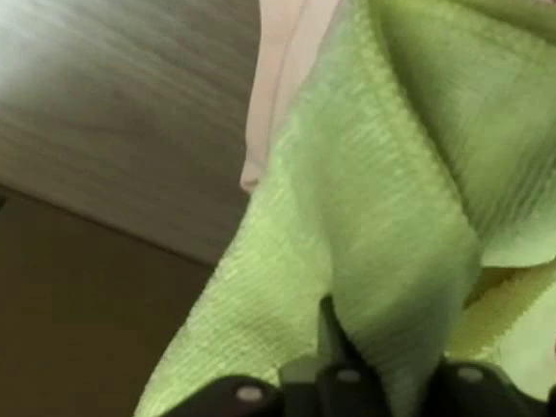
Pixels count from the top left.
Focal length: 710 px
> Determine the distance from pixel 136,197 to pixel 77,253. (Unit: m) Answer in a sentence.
As the crow flies, pixel 136,197 to pixel 77,253 is 0.040 m.
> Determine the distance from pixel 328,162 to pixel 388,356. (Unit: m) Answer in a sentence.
As the crow flies, pixel 328,162 to pixel 388,356 is 0.042 m.
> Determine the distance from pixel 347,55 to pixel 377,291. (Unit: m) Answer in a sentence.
As the crow flies, pixel 347,55 to pixel 377,291 is 0.047 m.
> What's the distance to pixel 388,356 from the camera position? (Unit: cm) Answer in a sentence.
Seen from the camera, pixel 388,356 lies at a depth of 14.2 cm.
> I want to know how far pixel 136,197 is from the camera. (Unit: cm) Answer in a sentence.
The z-distance from the camera to pixel 136,197 is 33.1 cm.
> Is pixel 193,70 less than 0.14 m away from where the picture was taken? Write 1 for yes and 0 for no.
0
